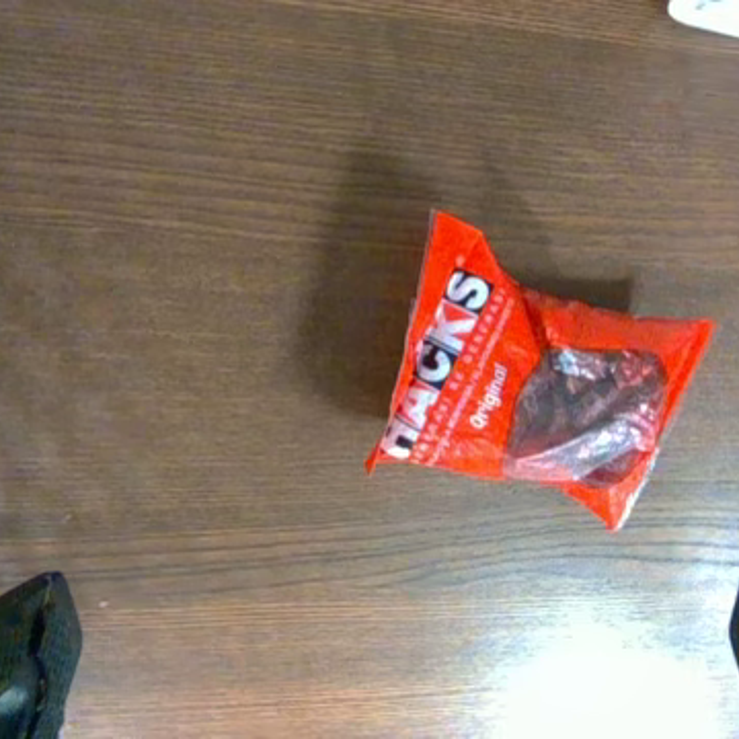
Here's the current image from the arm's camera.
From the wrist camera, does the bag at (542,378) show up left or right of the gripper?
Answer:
right
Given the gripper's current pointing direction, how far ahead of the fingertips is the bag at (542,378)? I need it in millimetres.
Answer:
202 mm
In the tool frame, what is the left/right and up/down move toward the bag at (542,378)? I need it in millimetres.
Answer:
right 60 mm, down 65 mm
